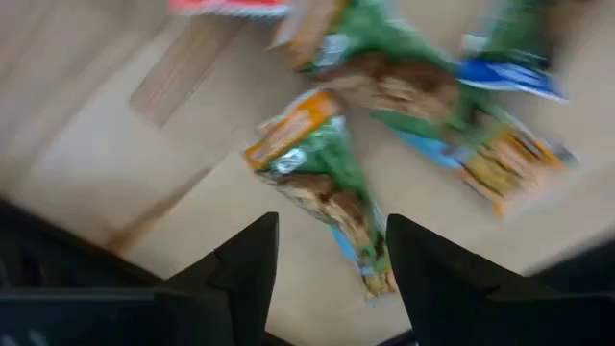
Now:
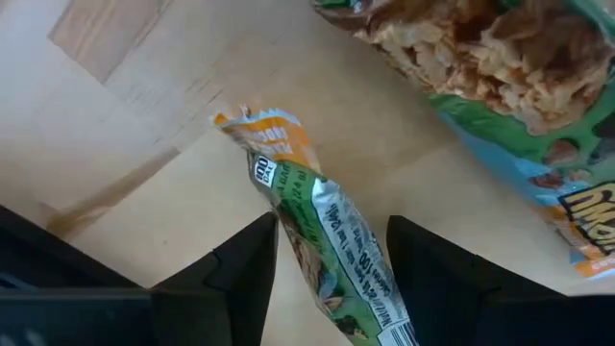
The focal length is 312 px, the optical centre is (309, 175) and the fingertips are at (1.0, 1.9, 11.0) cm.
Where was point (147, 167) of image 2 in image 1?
[189, 182]
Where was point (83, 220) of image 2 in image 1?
[135, 233]
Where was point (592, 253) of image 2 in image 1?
[496, 199]
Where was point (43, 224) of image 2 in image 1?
[103, 243]
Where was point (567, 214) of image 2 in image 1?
[469, 173]
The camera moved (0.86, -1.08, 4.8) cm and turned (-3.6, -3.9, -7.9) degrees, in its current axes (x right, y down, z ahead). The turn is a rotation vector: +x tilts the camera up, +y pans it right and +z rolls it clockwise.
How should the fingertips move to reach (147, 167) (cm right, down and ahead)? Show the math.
Same point in image 1: (189, 182)
Lens distortion: small
Corrected for the turn = (189, 182) rotated by (3.6, 3.9, 7.9) degrees = (214, 148)
Shift in x = 214 - 147 = 67 px
Pixels from centre = 214 - 309 = -95 px
Depth = (focal length * move right - pixels from centre * move ahead) / shift = (312 * 0.86 - (-95) * 4.8) / 67 = (268.32 - (-456)) / 67 = 724.32 / 67 = 10.8 cm
Right of the camera = (x - centre x) * depth / focal length = (147 - 309) * 10.8 / 312 = -5.6 cm
Down from the camera = (y - centre y) * depth / focal length = (167 - 175) * 10.8 / 312 = -0.3 cm
Offset = (right, down, depth) - fingertips = (-5.6, -0.3, 10.8) - (1.0, 1.9, 11.0) = (-6.6, -2.2, -0.2) cm
Between the fingers? no
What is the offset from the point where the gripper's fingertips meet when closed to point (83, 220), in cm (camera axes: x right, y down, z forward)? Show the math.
Same point in image 1: (135, 233)
Lens distortion: small
Corrected for the turn = (135, 233) rotated by (3.6, 3.9, 7.9) degrees = (158, 189)
Shift in x = 158 - 83 = 75 px
Pixels from centre = 158 - 309 = -151 px
Depth = (focal length * move right - pixels from centre * move ahead) / shift = (312 * 0.86 - (-151) * 4.8) / 75 = (268.32 - (-724.8)) / 75 = 993.12 / 75 = 13.2 cm
Right of the camera = (x - centre x) * depth / focal length = (83 - 309) * 13.2 / 312 = -9.6 cm
Down from the camera = (y - centre y) * depth / focal length = (220 - 175) * 13.2 / 312 = 1.9 cm
Offset = (right, down, depth) - fingertips = (-9.6, 1.9, 13.2) - (1.0, 1.9, 11.0) = (-10.6, 0.0, 2.2) cm
Between the fingers? no
